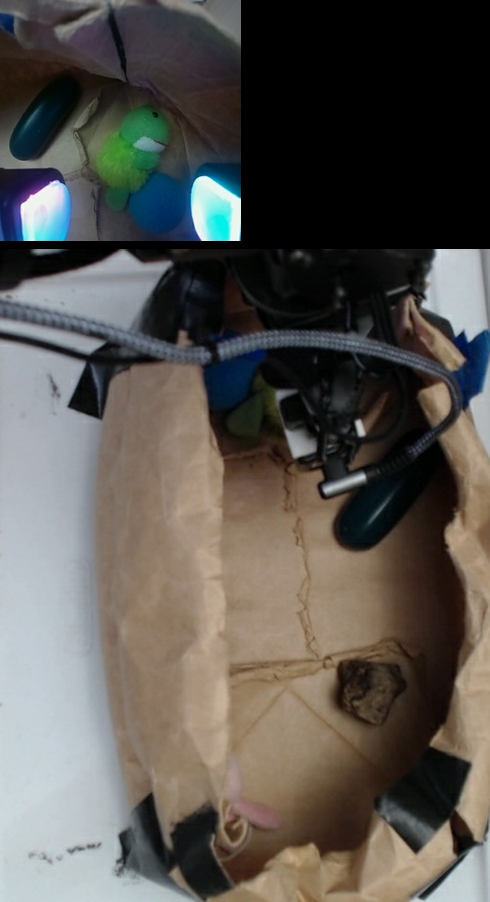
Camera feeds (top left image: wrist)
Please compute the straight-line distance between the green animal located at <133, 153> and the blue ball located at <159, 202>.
~0.037 meters

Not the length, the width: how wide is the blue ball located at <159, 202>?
~0.041 meters

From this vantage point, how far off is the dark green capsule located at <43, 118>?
~0.121 meters

